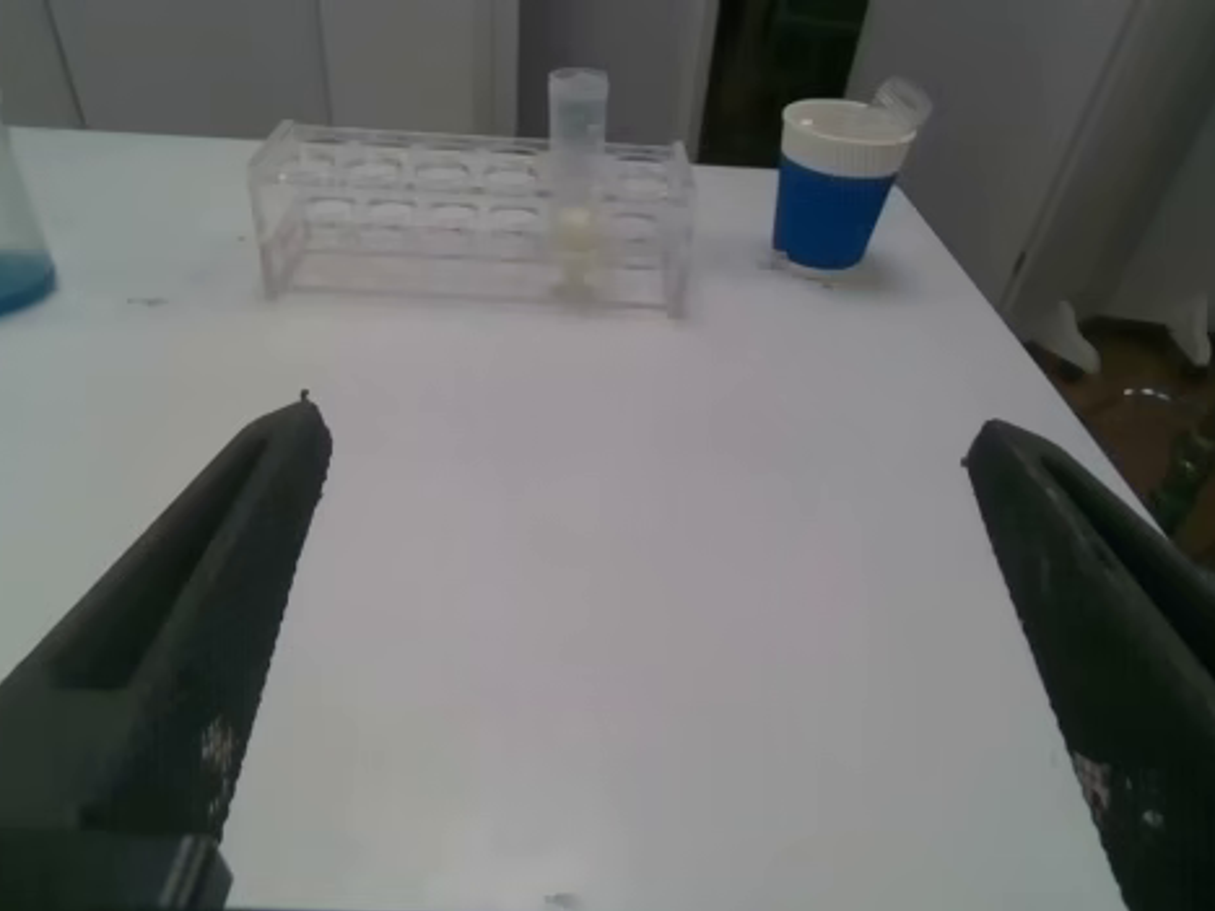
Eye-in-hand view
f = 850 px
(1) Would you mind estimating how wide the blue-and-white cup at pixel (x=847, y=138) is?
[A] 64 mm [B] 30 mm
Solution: A
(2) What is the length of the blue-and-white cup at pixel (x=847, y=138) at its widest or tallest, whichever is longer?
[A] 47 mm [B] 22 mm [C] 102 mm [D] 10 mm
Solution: C
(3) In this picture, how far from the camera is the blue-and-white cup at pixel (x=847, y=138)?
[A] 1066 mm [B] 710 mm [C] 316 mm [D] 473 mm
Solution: D
